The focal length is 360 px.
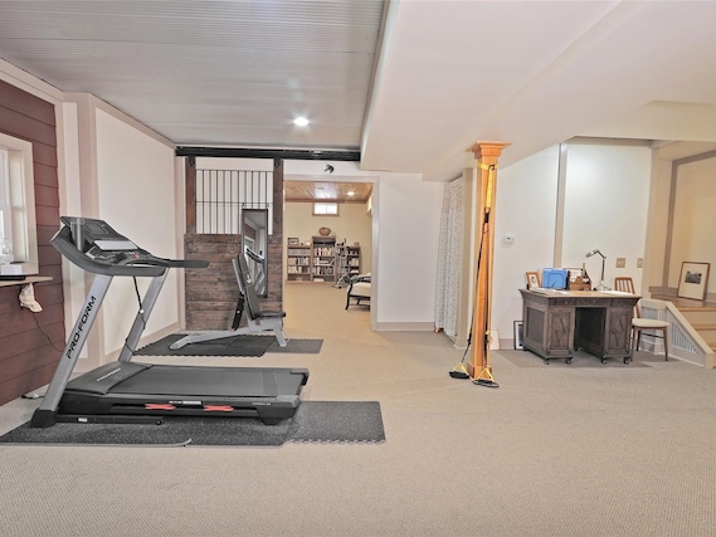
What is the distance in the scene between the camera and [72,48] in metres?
2.65

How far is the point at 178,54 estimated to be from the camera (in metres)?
2.68

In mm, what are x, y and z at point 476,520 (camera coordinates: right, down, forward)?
(567, 1203, 1727)

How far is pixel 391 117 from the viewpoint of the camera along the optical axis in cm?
293

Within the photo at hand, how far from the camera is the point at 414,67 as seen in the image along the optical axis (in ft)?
6.74

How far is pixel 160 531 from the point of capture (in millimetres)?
1656

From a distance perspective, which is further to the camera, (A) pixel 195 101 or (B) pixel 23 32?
(A) pixel 195 101

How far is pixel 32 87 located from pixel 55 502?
10.4 ft

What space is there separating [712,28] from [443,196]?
3.81m

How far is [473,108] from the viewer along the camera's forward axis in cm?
267

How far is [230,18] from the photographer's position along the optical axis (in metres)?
2.22

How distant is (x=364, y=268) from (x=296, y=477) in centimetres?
1015

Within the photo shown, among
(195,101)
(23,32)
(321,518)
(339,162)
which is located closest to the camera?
(321,518)

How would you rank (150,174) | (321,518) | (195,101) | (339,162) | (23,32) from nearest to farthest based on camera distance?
(321,518), (23,32), (195,101), (150,174), (339,162)

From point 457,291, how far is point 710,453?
2.79 m

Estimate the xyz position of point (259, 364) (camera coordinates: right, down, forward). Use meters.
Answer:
(-1.08, 1.05, 4.01)

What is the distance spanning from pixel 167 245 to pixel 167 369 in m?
2.42

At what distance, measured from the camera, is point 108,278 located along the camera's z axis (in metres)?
2.52

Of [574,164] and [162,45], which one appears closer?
[162,45]

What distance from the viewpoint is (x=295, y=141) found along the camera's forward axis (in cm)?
502

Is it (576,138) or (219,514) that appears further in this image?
(576,138)

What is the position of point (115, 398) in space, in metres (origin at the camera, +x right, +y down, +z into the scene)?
(-1.70, 0.91, 2.57)

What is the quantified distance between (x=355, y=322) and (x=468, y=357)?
2.45m
